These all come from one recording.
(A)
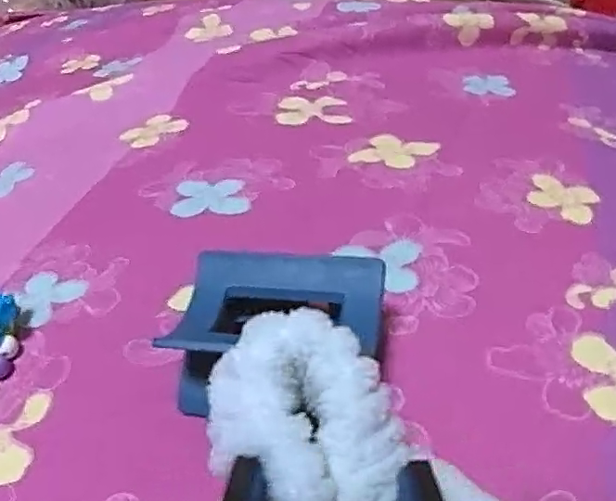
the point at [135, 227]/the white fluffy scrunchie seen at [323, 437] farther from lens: point at [135, 227]
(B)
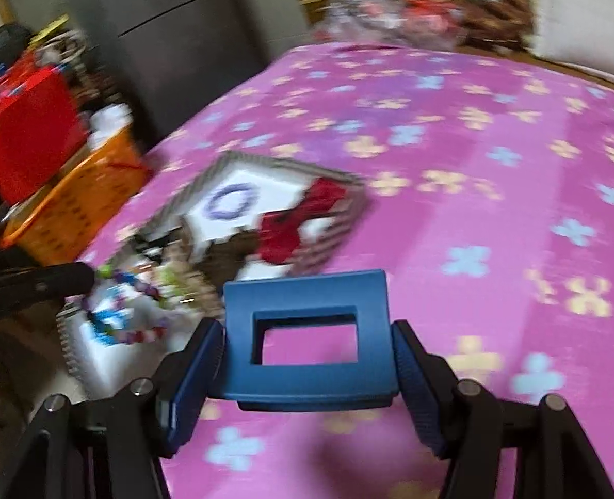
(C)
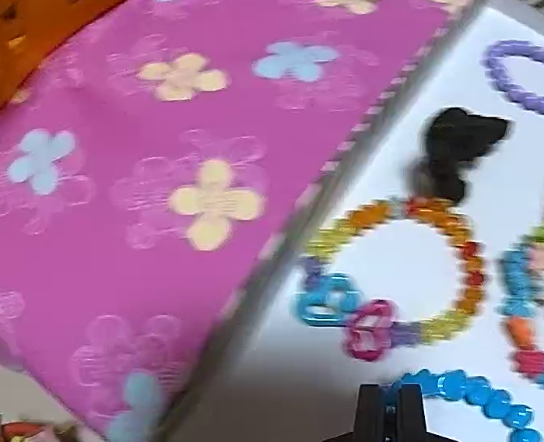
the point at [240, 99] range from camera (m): 0.227
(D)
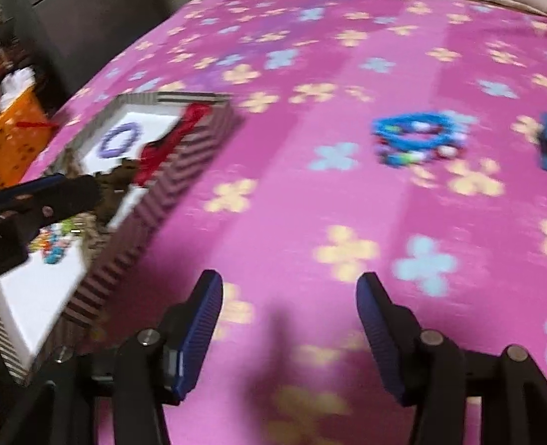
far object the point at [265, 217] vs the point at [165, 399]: point at [265, 217]
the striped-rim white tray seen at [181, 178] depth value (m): 0.254
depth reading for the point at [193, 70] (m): 0.431
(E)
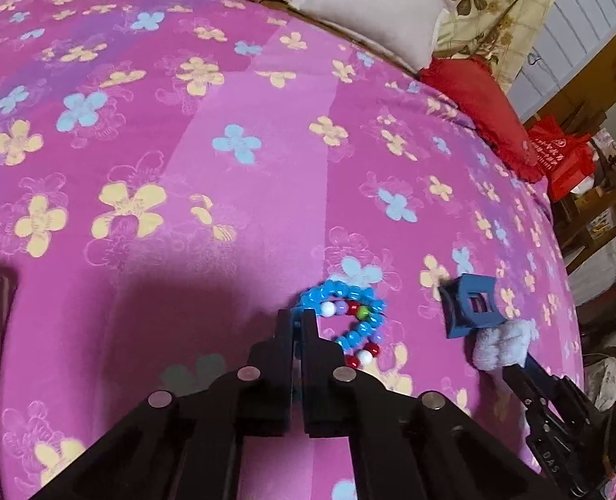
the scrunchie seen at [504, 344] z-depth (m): 0.183
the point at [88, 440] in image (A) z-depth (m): 0.168
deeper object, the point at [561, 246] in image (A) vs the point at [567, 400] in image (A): point at [561, 246] in image (A)
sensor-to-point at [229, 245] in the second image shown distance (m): 0.305
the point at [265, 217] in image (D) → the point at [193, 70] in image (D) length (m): 0.336
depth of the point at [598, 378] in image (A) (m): 0.169
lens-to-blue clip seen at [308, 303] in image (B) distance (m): 0.113
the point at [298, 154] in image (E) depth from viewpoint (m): 0.217
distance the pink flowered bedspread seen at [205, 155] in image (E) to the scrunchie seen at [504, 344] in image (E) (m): 0.269
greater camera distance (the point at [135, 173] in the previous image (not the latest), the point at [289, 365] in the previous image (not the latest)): point at [135, 173] in the previous image (not the latest)
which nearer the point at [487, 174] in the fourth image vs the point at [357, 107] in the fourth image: point at [487, 174] in the fourth image
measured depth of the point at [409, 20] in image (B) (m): 0.678
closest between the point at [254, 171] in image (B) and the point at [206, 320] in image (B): point at [206, 320] in image (B)
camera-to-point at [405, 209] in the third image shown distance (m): 0.190
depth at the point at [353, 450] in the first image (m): 0.114
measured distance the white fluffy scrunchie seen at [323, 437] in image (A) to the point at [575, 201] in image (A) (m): 0.189
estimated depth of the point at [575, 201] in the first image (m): 0.247
